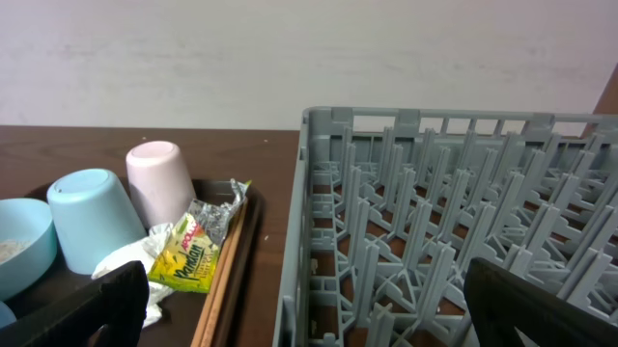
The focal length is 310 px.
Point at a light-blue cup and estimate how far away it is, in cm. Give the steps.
Pixel: (98, 223)
Opposite edges: (69, 175), (108, 252)
Apparent size = √((108 - 69)² + (252 - 175)²) = 86 px
Physical size ≈ 8.2 cm
Depth = focal length × physical size / apparent size = 310 × 8.2 / 86 = 29.6 cm
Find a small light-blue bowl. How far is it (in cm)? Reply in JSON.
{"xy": [26, 225], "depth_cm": 33.6}
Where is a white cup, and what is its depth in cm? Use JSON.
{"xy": [159, 178], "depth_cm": 33.1}
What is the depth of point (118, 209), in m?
0.299
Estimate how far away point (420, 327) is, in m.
0.252
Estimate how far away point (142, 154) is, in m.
0.340
